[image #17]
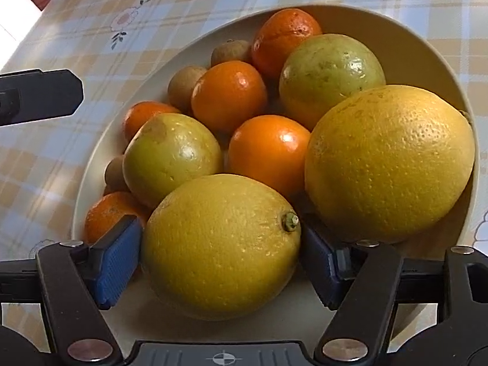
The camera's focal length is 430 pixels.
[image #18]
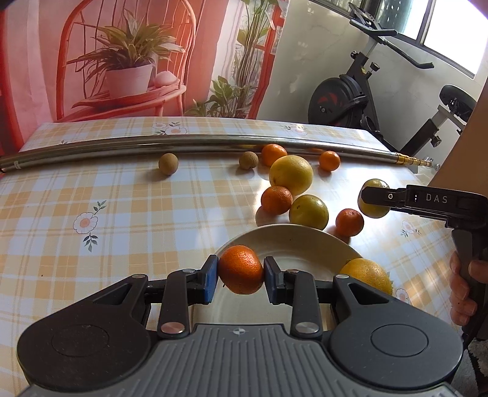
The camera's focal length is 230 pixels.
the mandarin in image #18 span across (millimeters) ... 39
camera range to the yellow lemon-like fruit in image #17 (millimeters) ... 117
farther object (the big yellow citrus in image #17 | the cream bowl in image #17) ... cream bowl
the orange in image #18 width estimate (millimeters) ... 28
